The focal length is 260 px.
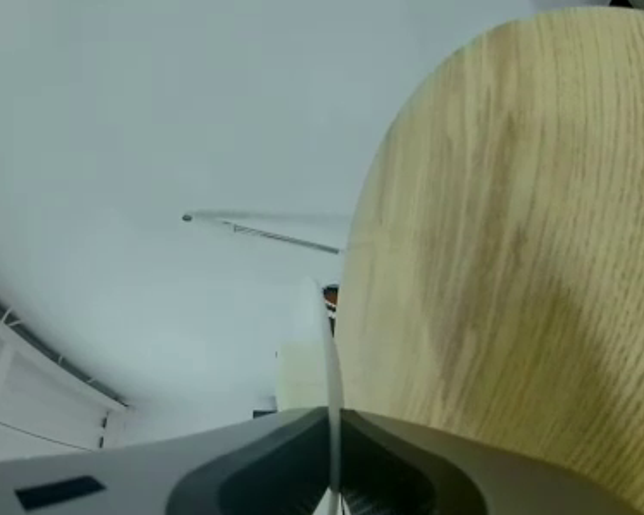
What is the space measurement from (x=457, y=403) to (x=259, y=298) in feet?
3.50

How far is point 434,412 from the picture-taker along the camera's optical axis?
14.9cm

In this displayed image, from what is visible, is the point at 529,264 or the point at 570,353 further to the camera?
the point at 529,264

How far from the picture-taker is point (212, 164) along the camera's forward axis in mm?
667

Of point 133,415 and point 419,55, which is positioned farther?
point 133,415

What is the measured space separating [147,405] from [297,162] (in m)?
3.21

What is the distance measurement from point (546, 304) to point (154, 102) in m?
0.77

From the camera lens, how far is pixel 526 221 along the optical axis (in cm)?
10.0

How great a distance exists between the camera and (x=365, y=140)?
2.093 ft

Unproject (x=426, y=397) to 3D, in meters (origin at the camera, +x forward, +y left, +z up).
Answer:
(0.163, -0.075, -0.100)

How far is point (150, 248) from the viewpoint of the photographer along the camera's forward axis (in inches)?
34.41

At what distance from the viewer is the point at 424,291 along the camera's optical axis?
0.19 metres

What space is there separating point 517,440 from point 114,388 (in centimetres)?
355.9

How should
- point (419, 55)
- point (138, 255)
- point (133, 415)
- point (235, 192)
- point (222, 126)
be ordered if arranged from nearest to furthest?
1. point (419, 55)
2. point (222, 126)
3. point (235, 192)
4. point (138, 255)
5. point (133, 415)

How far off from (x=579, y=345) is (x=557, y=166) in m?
0.07

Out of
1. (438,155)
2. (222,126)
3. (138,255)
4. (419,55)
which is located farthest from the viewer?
(138,255)

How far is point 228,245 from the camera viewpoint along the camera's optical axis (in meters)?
0.89

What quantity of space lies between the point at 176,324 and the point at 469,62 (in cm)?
150.0

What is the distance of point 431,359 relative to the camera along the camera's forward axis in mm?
165

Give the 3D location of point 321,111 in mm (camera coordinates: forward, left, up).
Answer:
(582, 6, 347)

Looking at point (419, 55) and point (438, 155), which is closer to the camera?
point (438, 155)

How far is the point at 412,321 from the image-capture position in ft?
0.66

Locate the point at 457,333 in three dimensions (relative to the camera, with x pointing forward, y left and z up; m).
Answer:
(0.142, -0.083, -0.046)
